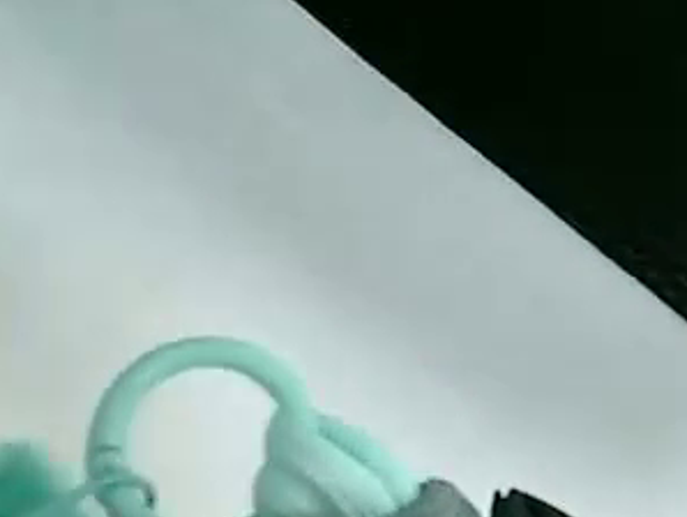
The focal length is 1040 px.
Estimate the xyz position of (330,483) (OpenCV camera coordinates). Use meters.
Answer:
(-0.002, 0.026, 0.122)

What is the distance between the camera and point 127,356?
35.3 centimetres

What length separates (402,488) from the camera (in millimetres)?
123

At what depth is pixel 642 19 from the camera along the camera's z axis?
0.415 m

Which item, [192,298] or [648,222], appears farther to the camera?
[648,222]

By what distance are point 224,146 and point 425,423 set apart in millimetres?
131

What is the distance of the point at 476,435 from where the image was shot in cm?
37.1

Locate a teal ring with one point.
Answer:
(190, 446)

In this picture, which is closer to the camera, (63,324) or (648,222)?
(63,324)

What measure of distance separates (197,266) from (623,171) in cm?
20.4

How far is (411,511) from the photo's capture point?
121 mm

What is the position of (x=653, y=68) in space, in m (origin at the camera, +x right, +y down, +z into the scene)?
(0.127, -0.079, 0.425)

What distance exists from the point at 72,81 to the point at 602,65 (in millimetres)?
210

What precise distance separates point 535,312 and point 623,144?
10.1 cm

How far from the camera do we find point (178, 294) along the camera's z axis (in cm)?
37.1

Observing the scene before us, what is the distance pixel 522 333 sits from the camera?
399mm

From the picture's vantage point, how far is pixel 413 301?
0.394m
